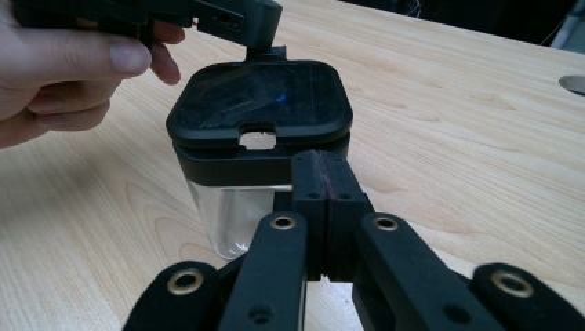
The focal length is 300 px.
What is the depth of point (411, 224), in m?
0.186
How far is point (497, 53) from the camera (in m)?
0.356
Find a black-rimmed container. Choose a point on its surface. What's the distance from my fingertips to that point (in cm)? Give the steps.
Where the fingertips would meet: at (315, 188), depth ≈ 11.2 cm
Black-rimmed container: at (269, 95), depth ≈ 13.0 cm
Forward = object depth - fingertip depth = 13.0 - 11.2 = 1.8 cm
Right of the fingertips ≈ -1.8 cm
Down from the fingertips ≈ -3.9 cm
Distance = sqrt(forward^2 + right^2 + down^2) = sqrt(1.8^2 + (-1.8)^2 + (-3.9)^2) = 4.7 cm
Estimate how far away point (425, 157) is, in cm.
23.0
